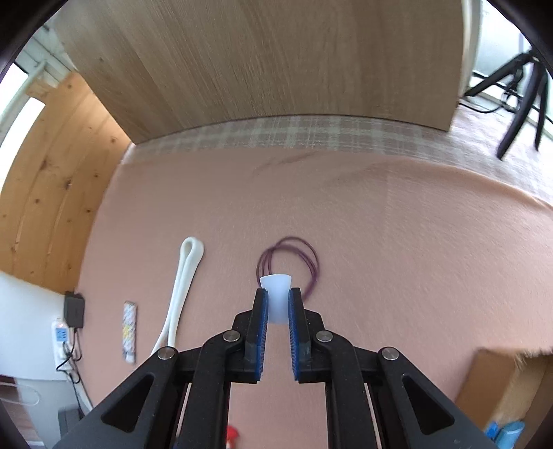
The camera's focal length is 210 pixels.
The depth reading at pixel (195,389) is 0.045 m.
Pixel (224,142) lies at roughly 0.249 m from the camera.
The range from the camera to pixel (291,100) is 0.206 m.
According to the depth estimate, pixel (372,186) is 0.174 m from the camera.
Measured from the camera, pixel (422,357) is 0.123 m away.
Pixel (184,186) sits 0.250 m from the camera.
